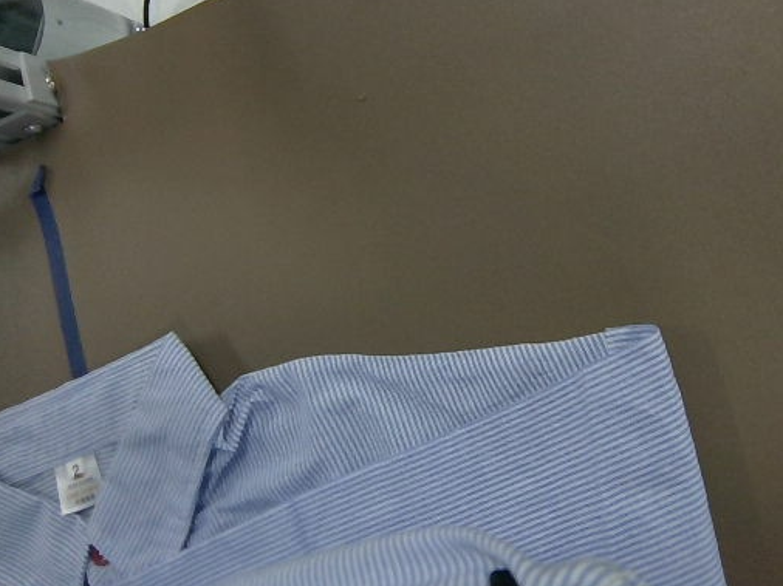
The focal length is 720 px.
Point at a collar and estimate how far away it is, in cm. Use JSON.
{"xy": [149, 410], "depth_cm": 33.1}
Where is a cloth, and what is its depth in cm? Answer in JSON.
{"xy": [424, 562], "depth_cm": 19.0}
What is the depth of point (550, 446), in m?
0.285
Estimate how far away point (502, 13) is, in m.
0.312
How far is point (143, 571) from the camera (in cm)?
32.9
